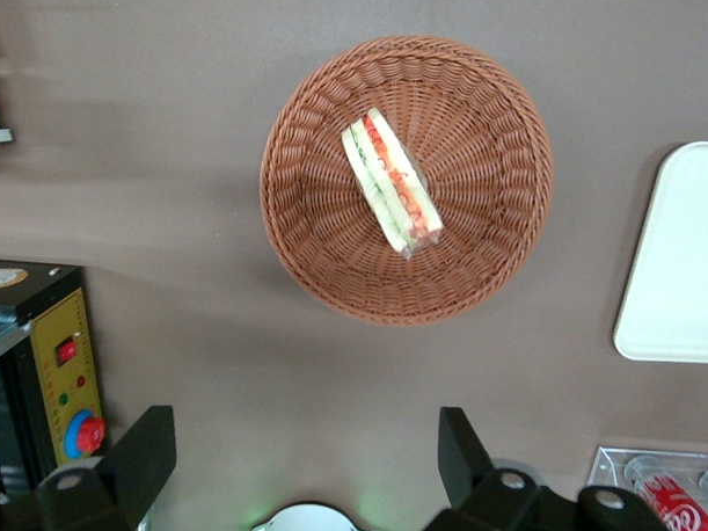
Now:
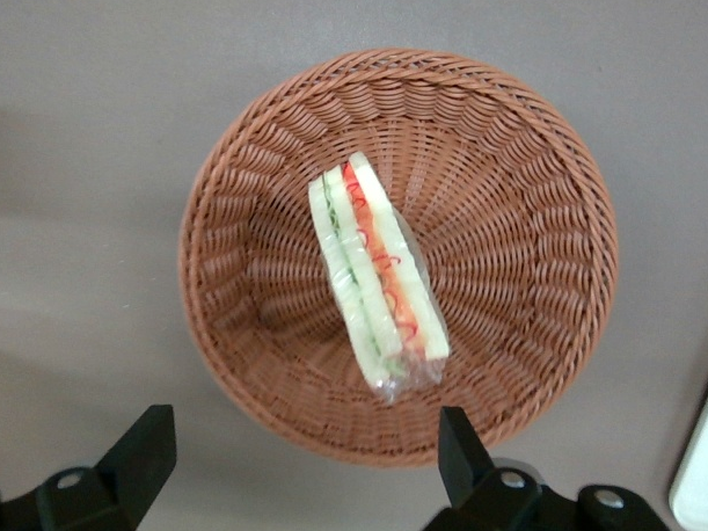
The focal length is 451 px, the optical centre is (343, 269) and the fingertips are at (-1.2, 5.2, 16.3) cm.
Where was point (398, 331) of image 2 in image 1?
[409, 216]
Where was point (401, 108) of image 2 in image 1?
[399, 74]
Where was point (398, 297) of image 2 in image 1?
[408, 196]
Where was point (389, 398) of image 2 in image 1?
[407, 256]
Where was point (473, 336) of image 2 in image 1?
[463, 231]
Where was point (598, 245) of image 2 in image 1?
[538, 155]
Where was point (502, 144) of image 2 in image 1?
[470, 92]
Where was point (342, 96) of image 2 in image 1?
[360, 71]
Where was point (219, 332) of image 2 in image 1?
[289, 241]
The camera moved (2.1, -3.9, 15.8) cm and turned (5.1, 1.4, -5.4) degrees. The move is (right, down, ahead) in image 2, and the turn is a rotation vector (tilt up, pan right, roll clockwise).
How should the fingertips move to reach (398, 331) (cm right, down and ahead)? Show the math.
Match in image 1: (409, 216)
Lens distortion: small
Corrected for the turn = (409, 216) rotated by (-5.1, -1.4, 5.4) degrees = (400, 262)
Shift in y = 262 - 331 = -69 px
Pixels from centre = 262 - 269 = -7 px
Depth = (focal length × move down - pixels from centre × move ahead) / shift = (451 × (-3.9) - (-7) × 15.8) / (-69) = (-1758.9 - (-110.6)) / (-69) = -1648.3 / (-69) = 23.9 cm
Right of the camera = (x - centre x) × depth / focal length = (398 - 343) × 23.9 / 451 = 2.9 cm
Down from the camera = (y - centre y) × depth / focal length = (331 - 269) × 23.9 / 451 = 3.3 cm
From the fingertips = (right, down, depth) - fingertips = (2.9, 3.3, 23.9) - (-1.2, 5.2, 16.3) = (4.1, -1.9, 7.6) cm
Between the fingers? no
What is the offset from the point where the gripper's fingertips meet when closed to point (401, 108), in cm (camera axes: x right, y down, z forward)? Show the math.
Match in image 1: (399, 74)
Lens distortion: small, but the shift is too small to rely on once the turn is undone
Estimated depth ≈ 30.3 cm
Right of the camera = (x - centre x) × depth / focal length = (401 - 343) × 30.3 / 451 = 3.9 cm
Down from the camera = (y - centre y) × depth / focal length = (108 - 269) × 30.3 / 451 = -10.8 cm
From the fingertips = (right, down, depth) - fingertips = (3.9, -10.8, 30.3) - (-1.2, 5.2, 16.3) = (5.1, -16.0, 14.0) cm
Between the fingers? no
